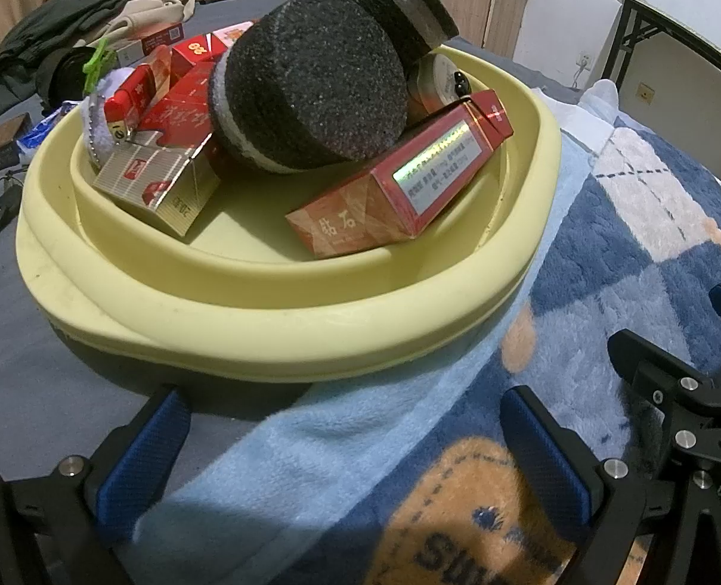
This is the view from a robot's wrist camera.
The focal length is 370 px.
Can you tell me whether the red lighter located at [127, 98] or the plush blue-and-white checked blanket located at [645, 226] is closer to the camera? The red lighter.
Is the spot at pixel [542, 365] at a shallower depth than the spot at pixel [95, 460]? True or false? False.
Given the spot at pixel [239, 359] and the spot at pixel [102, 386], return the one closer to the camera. The spot at pixel [239, 359].
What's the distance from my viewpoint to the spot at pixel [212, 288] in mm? 103 millimeters.
